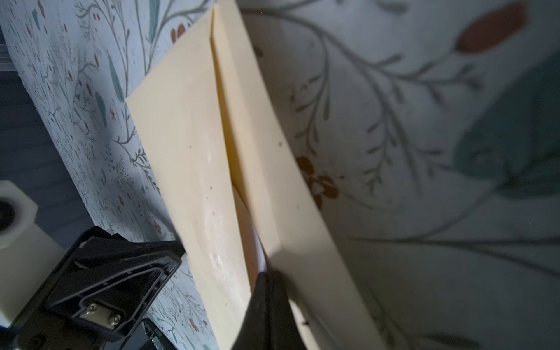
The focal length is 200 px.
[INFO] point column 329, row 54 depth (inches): 2
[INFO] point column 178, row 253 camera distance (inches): 6
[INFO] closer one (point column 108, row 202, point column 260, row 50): point column 260, row 50
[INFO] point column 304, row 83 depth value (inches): 2
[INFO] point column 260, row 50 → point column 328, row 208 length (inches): 2
